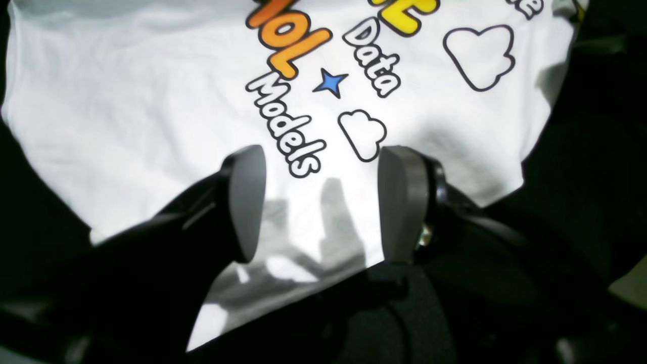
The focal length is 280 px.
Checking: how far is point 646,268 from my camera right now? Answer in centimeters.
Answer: About 18.1 centimeters
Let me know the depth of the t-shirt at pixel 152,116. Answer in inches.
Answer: About 9.1 inches
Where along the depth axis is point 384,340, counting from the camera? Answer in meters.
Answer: About 0.184 meters
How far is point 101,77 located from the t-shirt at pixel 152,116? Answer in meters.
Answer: About 0.069 meters
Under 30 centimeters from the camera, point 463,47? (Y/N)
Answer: Y
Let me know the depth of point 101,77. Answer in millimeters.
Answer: About 245 millimeters
